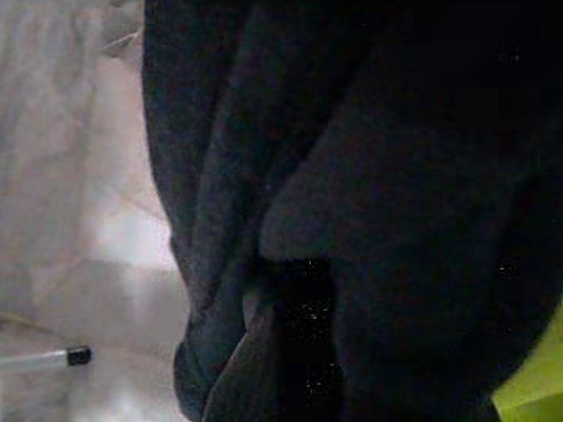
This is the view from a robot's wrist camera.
Input: Does pixel <40, 376> lie farther from the camera than pixel <40, 13>?
Output: No.
Input: Does pixel <85, 51> lie farther from the camera than pixel <17, 400>?
Output: Yes.
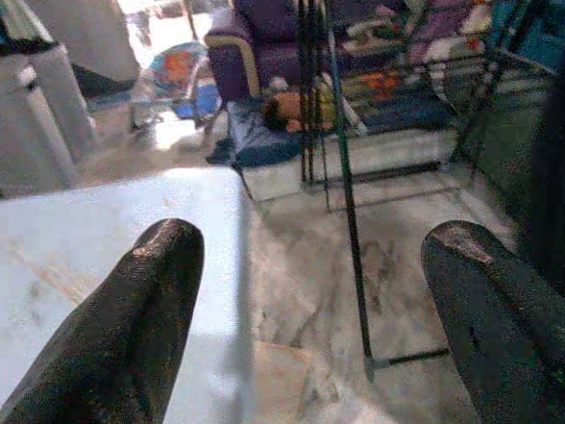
Input: Does pixel <185, 308> lie farther from the camera than pixel <281, 303>?
Output: No.
Input: Does pixel <329, 45> lie farther from the camera than pixel <423, 401>?
Output: No.
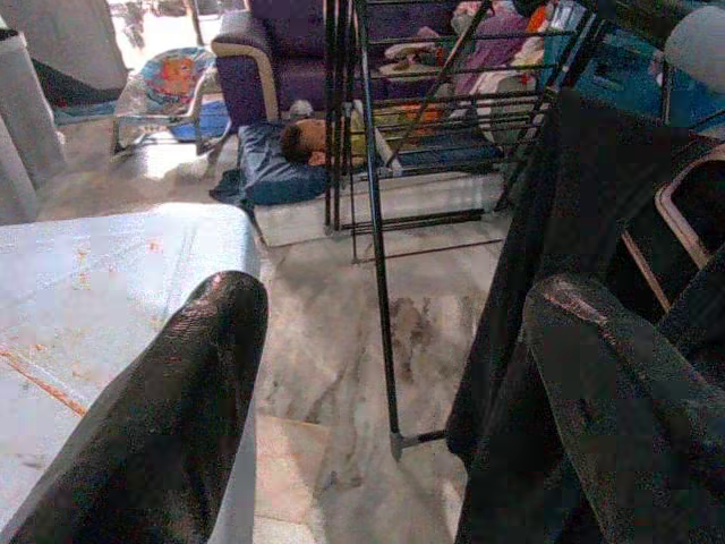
Input: Does pixel <707, 18> lie farther from the camera than pixel <269, 396>?
Output: No.
Input: Does pixel <93, 288> lie farther from the camera than pixel <317, 402>?
Output: No.
